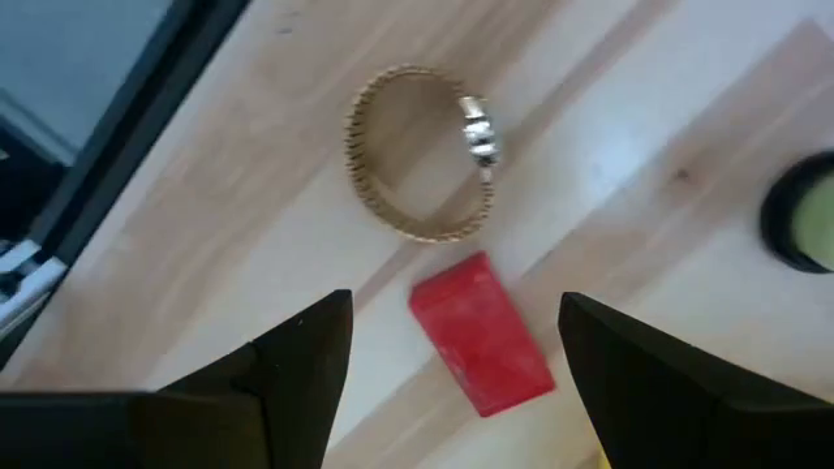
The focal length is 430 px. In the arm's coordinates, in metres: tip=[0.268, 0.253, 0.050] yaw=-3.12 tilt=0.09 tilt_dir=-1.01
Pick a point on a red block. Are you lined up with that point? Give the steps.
Red block: pixel (461, 306)
Spot straight below the gripper: (452, 247)
Error right in the image ≈ 0.004 m
Error up in the image ≈ -0.024 m
Image right, in the arm's axes = (cos(yaw), sin(yaw)) = (cos(-3.12), sin(-3.12)) = (-1.000, -0.022)
Image up, in the arm's axes = (-sin(yaw), cos(yaw)) = (0.022, -1.000)
Move = error right * image right + error up * image up = 0.004 * (-1.000, -0.022) + (-0.024) * (0.022, -1.000) = (-0.005, 0.024) m
Target = tip + move = (0.268, 0.253) + (-0.005, 0.024) = (0.263, 0.277) m
Distance to move = sqrt((-0.005)^2 + 0.024^2) = 0.025 m
Lined up (within 0.02 m)? 0.025 >= 0.02, so no
